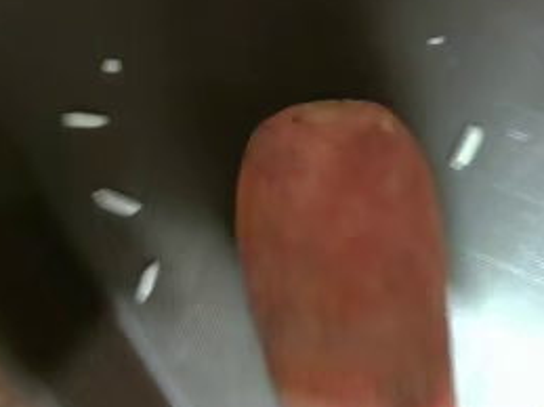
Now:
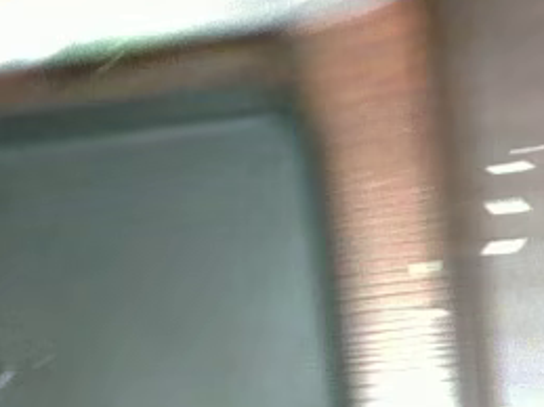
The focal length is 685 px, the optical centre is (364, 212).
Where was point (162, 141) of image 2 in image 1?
out of view
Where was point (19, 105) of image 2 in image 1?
out of view
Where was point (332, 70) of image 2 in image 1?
out of view
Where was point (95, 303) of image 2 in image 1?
out of view
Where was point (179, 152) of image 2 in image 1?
out of view
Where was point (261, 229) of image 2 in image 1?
out of view
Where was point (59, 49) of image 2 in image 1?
out of view
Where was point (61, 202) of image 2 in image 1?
out of view
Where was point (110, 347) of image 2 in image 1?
out of view
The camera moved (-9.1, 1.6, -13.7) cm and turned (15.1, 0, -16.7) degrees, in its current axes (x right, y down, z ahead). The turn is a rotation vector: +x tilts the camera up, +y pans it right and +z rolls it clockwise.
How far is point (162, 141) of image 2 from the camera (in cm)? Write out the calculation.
Same point in image 1: out of view, so can't triangulate
Estimated depth: about 24.2 cm
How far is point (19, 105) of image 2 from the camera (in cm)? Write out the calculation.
Same point in image 1: out of view, so can't triangulate
Estimated depth: about 24.2 cm
